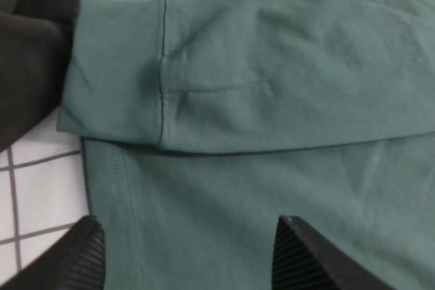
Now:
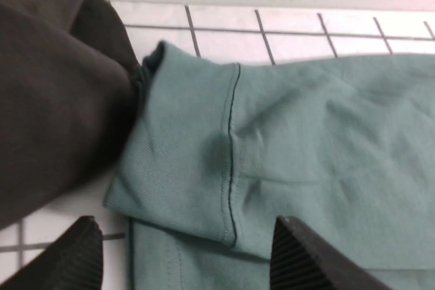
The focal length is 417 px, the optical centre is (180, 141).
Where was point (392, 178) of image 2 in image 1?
[317, 68]
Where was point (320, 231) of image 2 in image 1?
[238, 124]
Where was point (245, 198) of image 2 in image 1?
[177, 109]
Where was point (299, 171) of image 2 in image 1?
[225, 78]
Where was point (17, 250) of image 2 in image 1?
[8, 169]
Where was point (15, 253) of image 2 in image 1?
[7, 172]
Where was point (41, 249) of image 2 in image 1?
[22, 167]
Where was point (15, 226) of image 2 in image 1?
[2, 155]
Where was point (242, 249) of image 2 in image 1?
[167, 147]
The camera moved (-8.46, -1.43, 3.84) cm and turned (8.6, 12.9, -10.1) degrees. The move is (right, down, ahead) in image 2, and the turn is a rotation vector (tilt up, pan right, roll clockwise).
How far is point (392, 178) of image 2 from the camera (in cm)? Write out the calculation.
Same point in image 1: (317, 68)
Lens distortion: small
With the camera's turn undone = (317, 68) rotated by (-8.6, -12.9, 10.1) degrees = (223, 149)
Parallax in x = 223 - 392 = -169 px
Pixels from centre = 223 - 180 = 43 px
Depth = (focal length * move right - pixels from centre * move ahead) / parallax = (417 * (-8.46) - 43 * 3.84) / (-169) = (-3527.82 - 165.12) / (-169) = -3692.94 / (-169) = 21.9 cm
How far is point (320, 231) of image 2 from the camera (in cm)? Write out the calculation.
Same point in image 1: (238, 124)
Lens distortion: small
With the camera's turn undone = (238, 124) rotated by (-8.6, -12.9, 10.1) degrees = (141, 189)
Parallax in x = 141 - 320 = -179 px
Pixels from centre = 141 - 180 = -39 px
Depth = (focal length * move right - pixels from centre * move ahead) / parallax = (417 * (-8.46) - (-39) * 3.84) / (-179) = (-3527.82 - (-149.76)) / (-179) = -3378.06 / (-179) = 18.9 cm
